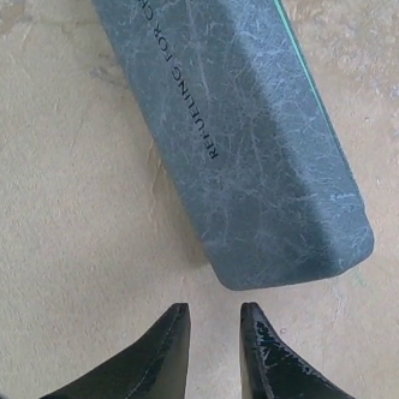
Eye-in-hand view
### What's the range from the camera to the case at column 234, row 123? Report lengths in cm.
Close to 13.7 centimetres.

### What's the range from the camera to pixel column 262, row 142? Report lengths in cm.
Close to 13.1 centimetres.

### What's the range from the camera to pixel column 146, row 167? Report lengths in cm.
Close to 19.8 centimetres.

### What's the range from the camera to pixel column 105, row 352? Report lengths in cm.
Close to 18.1 centimetres.

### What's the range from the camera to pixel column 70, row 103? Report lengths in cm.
Close to 19.3 centimetres.

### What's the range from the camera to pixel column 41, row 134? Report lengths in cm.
Close to 18.8 centimetres.

